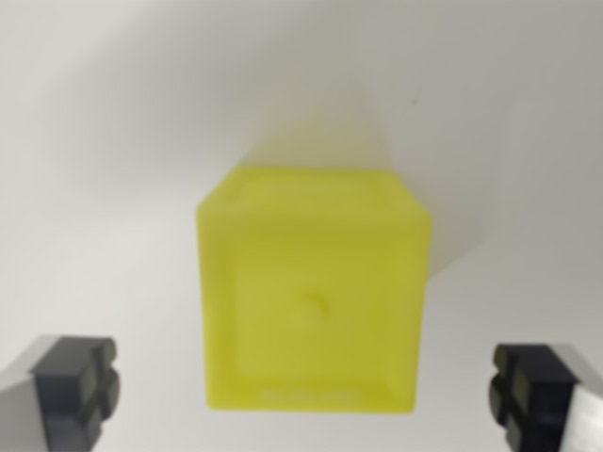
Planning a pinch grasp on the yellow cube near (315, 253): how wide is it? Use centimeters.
Approx. 5.1 cm
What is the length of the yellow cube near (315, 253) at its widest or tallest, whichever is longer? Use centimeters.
Approx. 7.3 cm
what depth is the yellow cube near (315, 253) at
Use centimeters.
Approx. 10.8 cm
